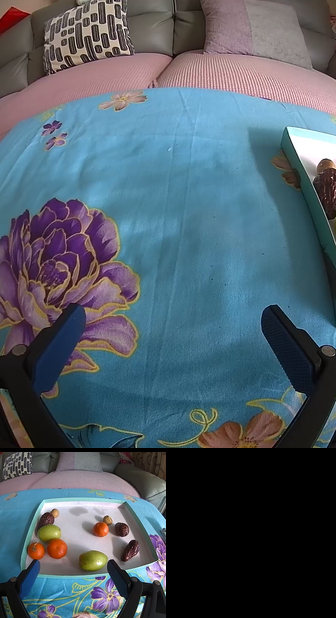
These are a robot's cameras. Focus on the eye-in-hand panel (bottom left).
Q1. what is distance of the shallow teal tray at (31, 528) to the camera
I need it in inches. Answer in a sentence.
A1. The z-distance from the camera to the shallow teal tray at (31, 528) is 7.6 inches.

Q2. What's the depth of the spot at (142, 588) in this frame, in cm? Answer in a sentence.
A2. Seen from the camera, the spot at (142, 588) lies at a depth of 5.6 centimetres.

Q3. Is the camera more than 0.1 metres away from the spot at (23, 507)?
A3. yes

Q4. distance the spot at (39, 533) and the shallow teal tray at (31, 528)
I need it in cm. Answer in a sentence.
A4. The straight-line distance between the spot at (39, 533) and the shallow teal tray at (31, 528) is 3.7 centimetres.

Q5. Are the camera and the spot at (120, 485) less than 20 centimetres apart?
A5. no

